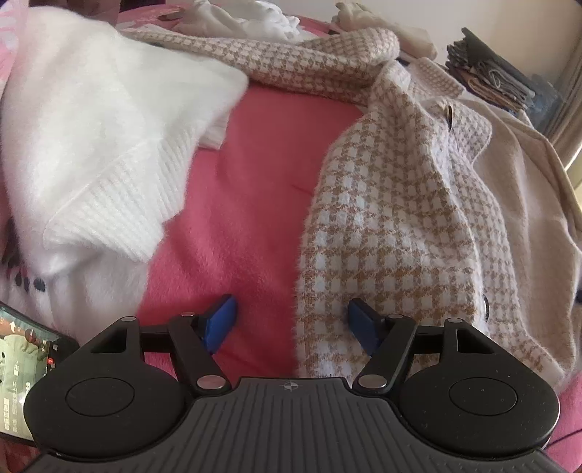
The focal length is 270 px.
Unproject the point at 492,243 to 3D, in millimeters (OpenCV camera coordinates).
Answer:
(174, 4, 189)

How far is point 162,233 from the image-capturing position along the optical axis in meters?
0.147

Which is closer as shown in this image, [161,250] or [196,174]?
[161,250]

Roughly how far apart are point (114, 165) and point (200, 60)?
0.585 feet

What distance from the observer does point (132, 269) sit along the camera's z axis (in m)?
0.140

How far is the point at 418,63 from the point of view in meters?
0.436

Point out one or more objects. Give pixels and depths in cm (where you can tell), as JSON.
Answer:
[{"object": "pink blanket", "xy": [254, 181], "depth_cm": 19.7}, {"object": "phone", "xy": [22, 364]}, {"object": "brown-and-white houndstooth cardigan", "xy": [400, 218], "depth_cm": 16.3}, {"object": "fluffy white sweater", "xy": [108, 127], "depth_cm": 11.6}]

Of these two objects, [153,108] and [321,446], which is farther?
[153,108]

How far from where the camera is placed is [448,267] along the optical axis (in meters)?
0.136

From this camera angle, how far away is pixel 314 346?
0.131m

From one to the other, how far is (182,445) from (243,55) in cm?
31.6

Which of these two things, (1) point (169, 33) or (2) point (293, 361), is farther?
(1) point (169, 33)

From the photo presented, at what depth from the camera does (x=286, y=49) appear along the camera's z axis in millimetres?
250

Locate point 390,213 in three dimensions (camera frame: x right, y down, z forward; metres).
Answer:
(0.063, -0.016, 0.164)

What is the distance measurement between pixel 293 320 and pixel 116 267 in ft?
0.359

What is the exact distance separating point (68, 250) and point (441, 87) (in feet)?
1.862

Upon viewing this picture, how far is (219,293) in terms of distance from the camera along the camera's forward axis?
0.486ft

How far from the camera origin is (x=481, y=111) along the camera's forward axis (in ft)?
1.146
